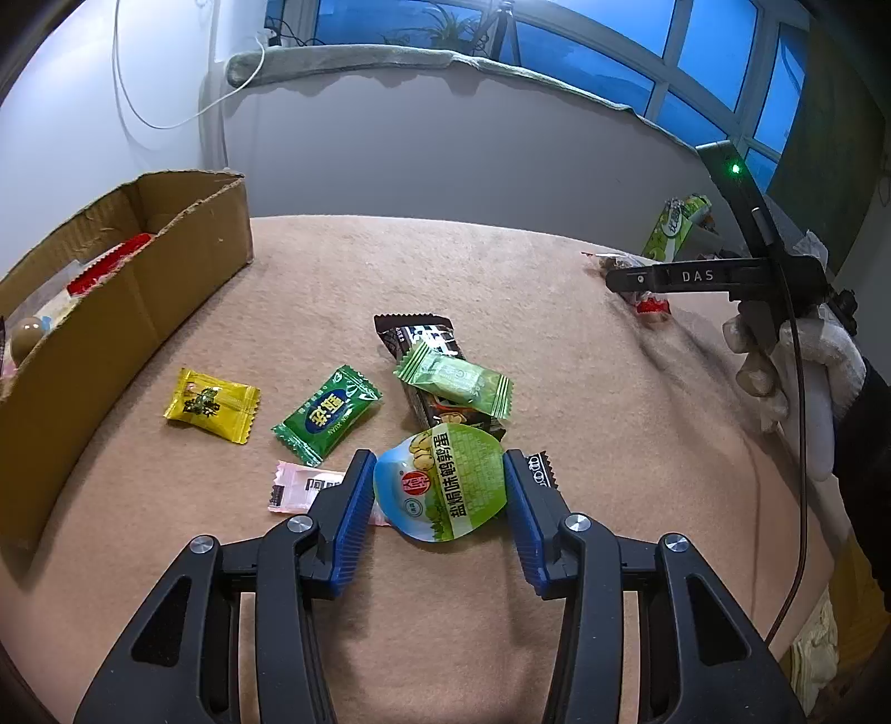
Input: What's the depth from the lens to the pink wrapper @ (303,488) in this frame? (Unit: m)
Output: 0.117
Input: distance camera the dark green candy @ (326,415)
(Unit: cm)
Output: 13.8
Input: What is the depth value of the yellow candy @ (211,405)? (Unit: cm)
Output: 12.7
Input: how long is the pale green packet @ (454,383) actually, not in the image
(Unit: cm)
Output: 4.9
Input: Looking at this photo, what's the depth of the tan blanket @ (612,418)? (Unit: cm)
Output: 17.0
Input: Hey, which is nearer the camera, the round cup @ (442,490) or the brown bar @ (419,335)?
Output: round cup
